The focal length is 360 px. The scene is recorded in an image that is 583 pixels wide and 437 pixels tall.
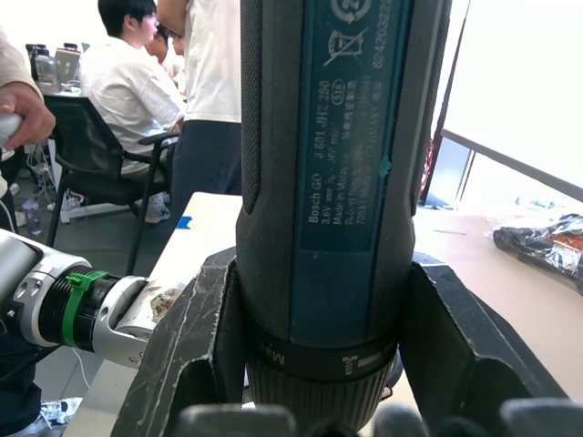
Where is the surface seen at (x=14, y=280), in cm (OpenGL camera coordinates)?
(-19.9, -4.5, -25.4)

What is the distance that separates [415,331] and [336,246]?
0.027 metres

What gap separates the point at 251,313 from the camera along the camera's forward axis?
7.4 centimetres

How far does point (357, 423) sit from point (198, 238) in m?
0.460

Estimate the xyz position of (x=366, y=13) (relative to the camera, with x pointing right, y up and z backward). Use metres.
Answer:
(0.011, 0.031, -0.054)

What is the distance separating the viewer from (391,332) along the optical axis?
7.6 cm

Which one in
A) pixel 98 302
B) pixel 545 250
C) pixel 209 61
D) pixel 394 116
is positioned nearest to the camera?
pixel 394 116

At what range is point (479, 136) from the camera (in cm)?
122.8

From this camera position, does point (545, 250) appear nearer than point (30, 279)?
No

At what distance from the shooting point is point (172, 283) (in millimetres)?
272

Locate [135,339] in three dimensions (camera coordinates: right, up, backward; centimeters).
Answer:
(-10.5, -8.2, -24.0)

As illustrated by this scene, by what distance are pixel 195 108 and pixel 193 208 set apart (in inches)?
23.24

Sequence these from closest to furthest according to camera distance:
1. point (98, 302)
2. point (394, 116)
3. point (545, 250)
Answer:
1. point (394, 116)
2. point (98, 302)
3. point (545, 250)

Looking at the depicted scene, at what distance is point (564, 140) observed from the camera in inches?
35.72

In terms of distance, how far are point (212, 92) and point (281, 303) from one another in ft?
3.553

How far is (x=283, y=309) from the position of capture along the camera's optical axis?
0.226 ft

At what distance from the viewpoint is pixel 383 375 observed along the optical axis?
81 mm

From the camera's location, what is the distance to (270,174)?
61 millimetres

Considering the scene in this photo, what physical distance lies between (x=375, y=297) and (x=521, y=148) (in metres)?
1.186

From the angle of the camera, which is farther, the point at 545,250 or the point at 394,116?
the point at 545,250

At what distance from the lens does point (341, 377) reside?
0.242 feet

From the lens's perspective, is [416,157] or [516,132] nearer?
[416,157]
